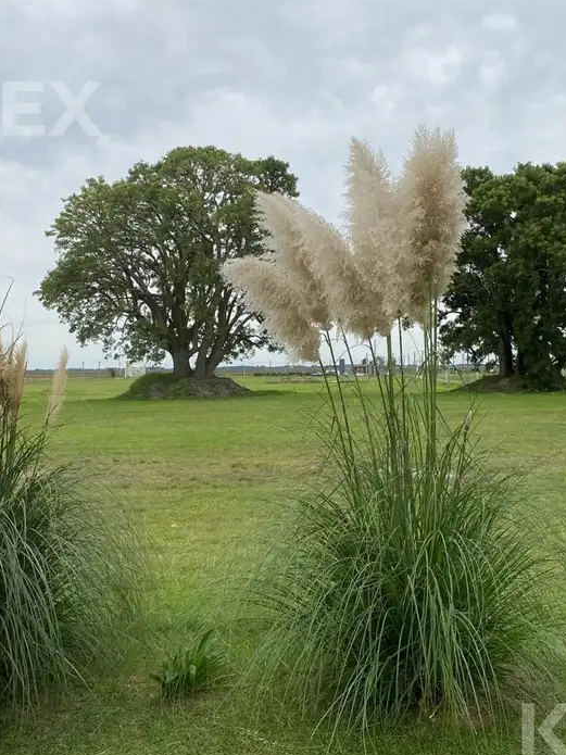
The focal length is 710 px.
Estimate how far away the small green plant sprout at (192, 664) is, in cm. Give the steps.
Opposite edges: (160, 691), (219, 651)
Actual size ≈ 27.3 cm
Size in the image = sqrt((219 - 160)^2 + (691 - 651)^2) = 71 px
Distance = focal length * actual size / size in the image = 710 * 27.3 / 71 = 273.0 cm
